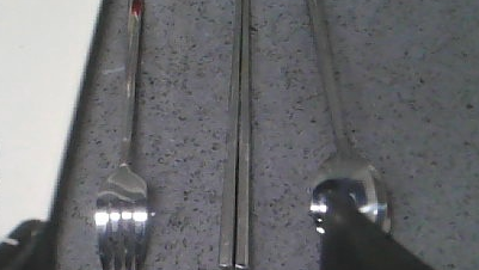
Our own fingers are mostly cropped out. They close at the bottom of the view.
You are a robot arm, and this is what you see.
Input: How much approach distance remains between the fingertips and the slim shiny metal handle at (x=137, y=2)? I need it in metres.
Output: 0.269
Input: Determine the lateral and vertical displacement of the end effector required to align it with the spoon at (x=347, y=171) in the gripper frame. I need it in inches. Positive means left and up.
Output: -3.1, -2.6
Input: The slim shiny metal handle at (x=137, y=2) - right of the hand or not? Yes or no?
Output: no
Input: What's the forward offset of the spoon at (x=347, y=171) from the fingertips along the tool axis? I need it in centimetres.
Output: 16.1
